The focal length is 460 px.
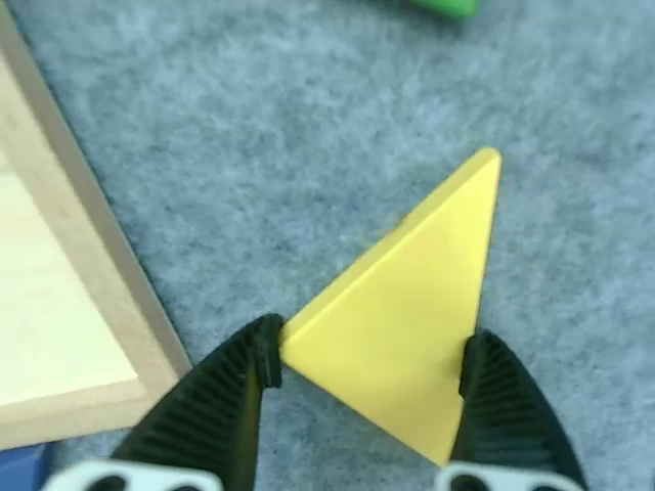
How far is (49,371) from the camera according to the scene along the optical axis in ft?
0.397

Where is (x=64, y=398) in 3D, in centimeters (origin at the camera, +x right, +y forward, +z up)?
(-7.2, 12.3, -4.0)

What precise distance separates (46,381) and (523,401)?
11.8 centimetres

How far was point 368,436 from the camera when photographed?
0.444 ft

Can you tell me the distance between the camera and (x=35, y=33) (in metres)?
0.086

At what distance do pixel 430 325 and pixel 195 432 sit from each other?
55mm

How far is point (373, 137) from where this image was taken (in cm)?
9.5

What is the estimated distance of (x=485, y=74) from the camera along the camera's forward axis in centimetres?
9.0

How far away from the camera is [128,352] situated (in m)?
0.110

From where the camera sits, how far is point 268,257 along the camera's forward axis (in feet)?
0.355

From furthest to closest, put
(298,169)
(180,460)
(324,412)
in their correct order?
(324,412)
(298,169)
(180,460)

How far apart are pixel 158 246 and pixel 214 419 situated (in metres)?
0.043

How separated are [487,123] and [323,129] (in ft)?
0.109

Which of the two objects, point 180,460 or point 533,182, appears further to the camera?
point 533,182

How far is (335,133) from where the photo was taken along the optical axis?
0.095 meters

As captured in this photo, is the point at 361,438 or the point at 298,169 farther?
the point at 361,438

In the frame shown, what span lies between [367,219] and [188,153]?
41mm

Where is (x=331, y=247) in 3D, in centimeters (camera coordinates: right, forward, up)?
(-0.2, 10.7, 0.0)

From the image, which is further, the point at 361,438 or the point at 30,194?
the point at 361,438

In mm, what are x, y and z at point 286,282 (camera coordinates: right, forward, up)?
(-13, 111, -9)

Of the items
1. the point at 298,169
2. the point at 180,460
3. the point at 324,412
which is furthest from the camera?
the point at 324,412

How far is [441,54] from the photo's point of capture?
88 mm

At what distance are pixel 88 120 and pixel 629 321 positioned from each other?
135 millimetres
